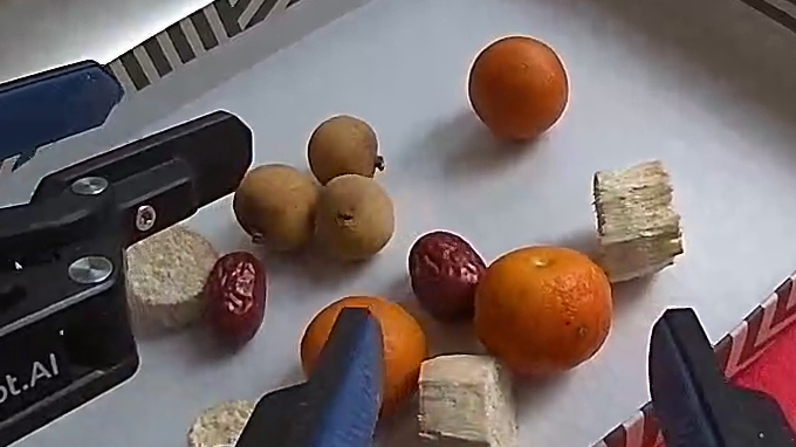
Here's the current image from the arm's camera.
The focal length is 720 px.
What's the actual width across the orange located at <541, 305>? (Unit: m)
Probably around 0.033 m.
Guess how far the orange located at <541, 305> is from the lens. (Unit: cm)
Its depth is about 16.7 cm.
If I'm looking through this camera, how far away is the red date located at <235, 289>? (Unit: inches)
It's about 7.8 in away.
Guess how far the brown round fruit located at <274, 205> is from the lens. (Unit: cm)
Estimated at 21.0 cm.
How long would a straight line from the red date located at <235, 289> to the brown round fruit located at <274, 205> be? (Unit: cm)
Approximately 2.8 cm.
